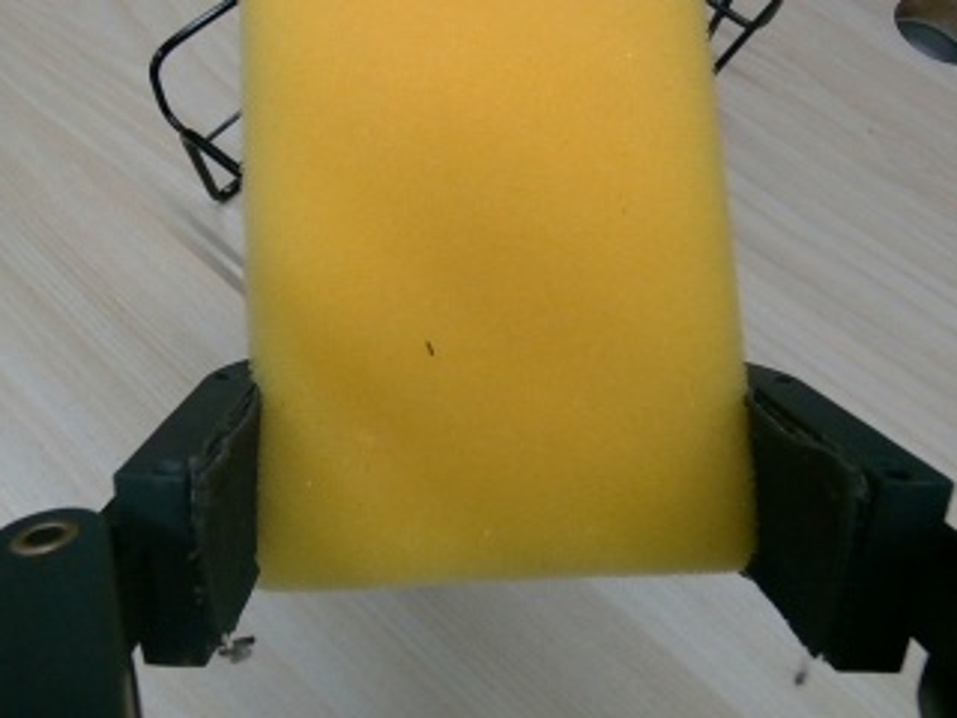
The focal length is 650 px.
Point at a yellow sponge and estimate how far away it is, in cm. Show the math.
Pixel: (491, 285)
Edge pixels: (249, 296), (730, 275)
Size in pixels = sqrt((730 - 249)**2 + (296 - 275)**2) = 481 px
Real size ~ 6.6 cm
Depth = focal length * real size / size in pixels = 650 * 6.6 / 481 = 8.9 cm
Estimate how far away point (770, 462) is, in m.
0.083
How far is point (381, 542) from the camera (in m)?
0.086
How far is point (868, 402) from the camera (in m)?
0.240
